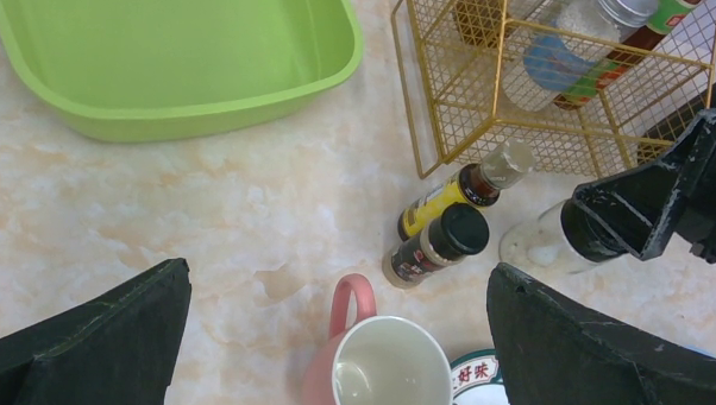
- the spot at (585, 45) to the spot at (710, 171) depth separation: 16.5 centimeters
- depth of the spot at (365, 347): 36.8 centimeters
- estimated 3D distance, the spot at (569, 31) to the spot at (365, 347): 31.3 centimeters
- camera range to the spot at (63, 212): 37.2 centimeters
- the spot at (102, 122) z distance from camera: 34.5 centimeters
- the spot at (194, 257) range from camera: 39.8 centimeters
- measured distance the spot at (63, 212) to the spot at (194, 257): 10.2 centimeters
